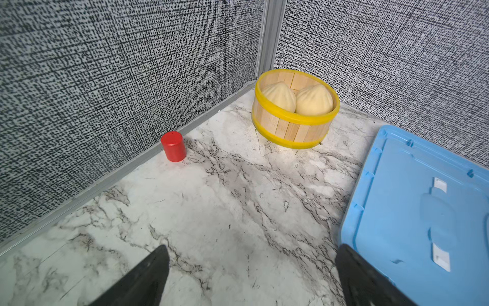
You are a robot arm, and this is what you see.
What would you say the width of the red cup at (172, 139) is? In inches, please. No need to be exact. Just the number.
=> 1
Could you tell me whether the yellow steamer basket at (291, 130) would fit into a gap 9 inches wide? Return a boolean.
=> True
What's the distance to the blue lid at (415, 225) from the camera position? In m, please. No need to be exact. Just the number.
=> 0.25
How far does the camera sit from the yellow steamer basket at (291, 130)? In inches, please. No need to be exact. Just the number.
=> 12
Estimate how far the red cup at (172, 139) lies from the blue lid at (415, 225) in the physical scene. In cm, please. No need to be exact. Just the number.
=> 37
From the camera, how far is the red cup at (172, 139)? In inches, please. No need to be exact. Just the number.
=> 10
